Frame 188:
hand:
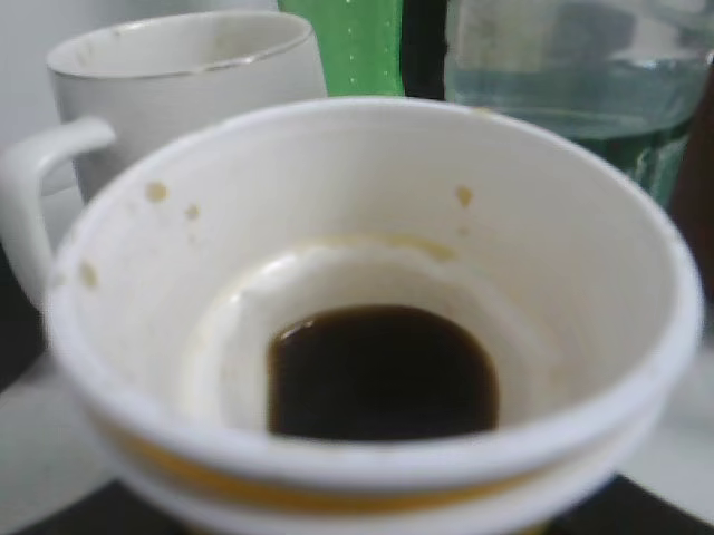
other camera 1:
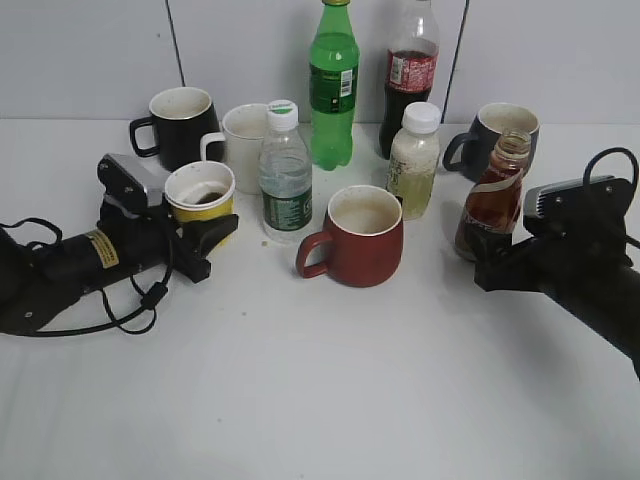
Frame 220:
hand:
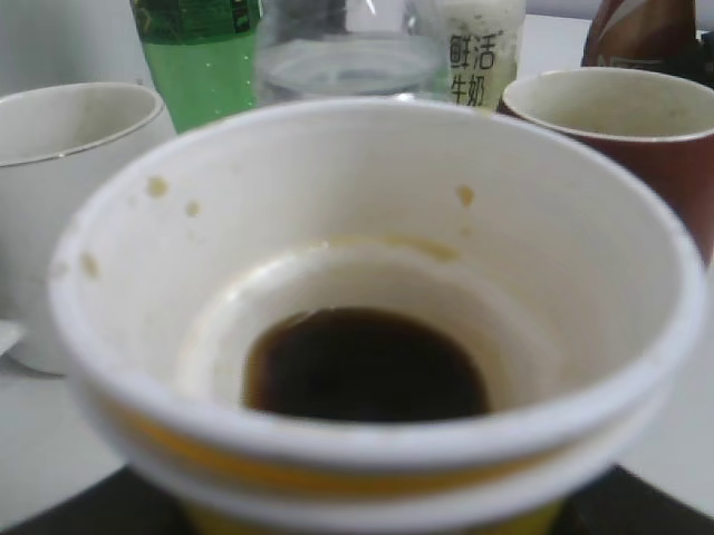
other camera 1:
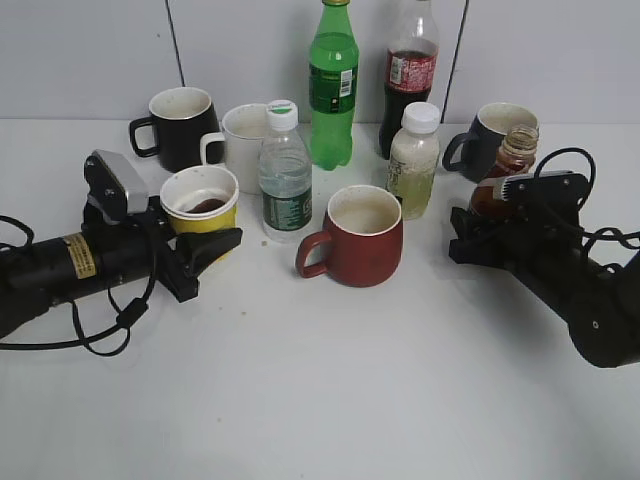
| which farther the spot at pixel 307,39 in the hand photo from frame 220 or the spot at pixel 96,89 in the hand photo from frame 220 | The spot at pixel 96,89 in the hand photo from frame 220 |
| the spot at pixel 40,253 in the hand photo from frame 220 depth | 18.1 cm |
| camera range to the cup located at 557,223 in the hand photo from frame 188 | 9.1 cm |
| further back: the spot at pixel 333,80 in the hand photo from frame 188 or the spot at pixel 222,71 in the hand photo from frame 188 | The spot at pixel 333,80 in the hand photo from frame 188 |
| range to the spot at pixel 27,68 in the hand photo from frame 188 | 27.3 cm |
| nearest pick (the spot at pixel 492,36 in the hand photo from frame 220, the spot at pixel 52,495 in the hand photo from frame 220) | The spot at pixel 52,495 in the hand photo from frame 220 |
